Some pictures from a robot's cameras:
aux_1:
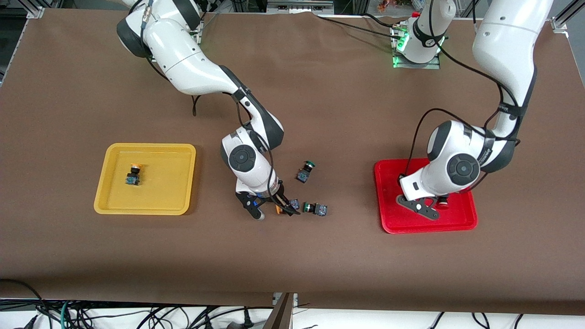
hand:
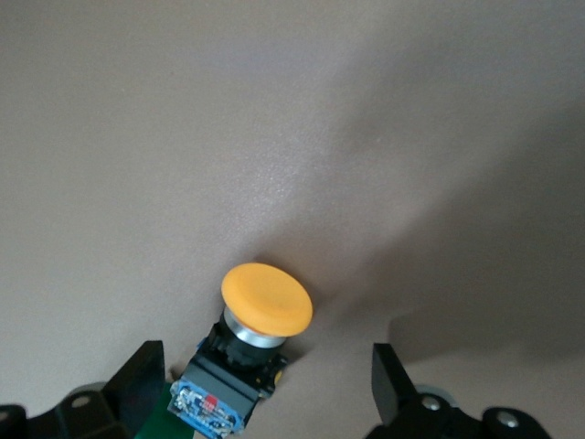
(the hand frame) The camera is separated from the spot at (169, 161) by 0.166 m.
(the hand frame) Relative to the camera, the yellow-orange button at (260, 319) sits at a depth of 0.132 m.
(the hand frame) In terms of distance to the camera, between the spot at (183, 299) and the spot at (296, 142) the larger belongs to the spot at (183, 299).
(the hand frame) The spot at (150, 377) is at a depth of 0.135 m.
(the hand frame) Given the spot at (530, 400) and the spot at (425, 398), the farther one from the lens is the spot at (530, 400).
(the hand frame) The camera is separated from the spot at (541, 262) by 0.133 m.
